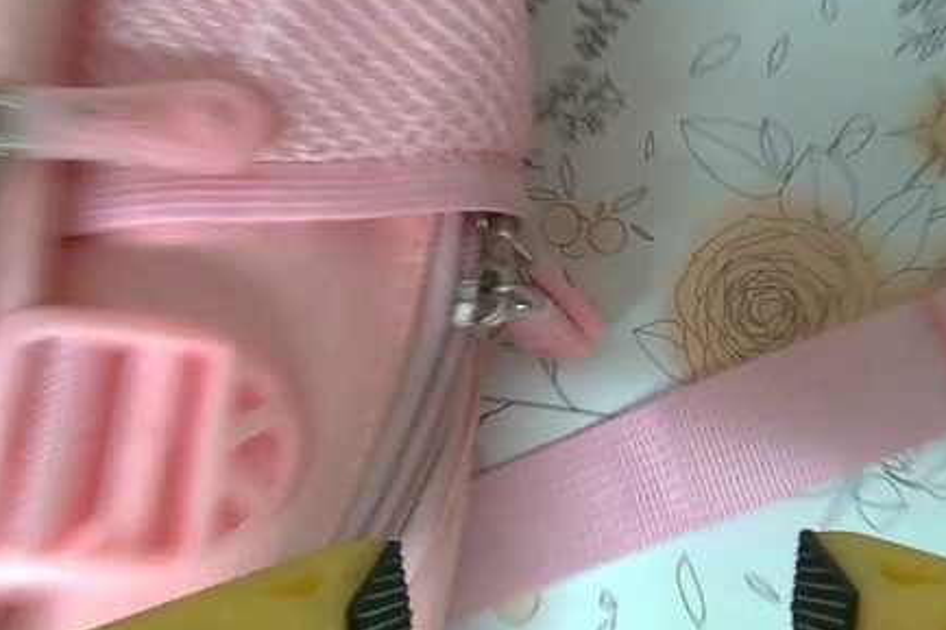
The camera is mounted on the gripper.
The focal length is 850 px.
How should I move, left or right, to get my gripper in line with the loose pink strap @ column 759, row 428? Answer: Right.
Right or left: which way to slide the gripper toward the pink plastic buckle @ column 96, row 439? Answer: Left.
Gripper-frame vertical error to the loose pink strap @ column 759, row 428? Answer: 0.031 m down.
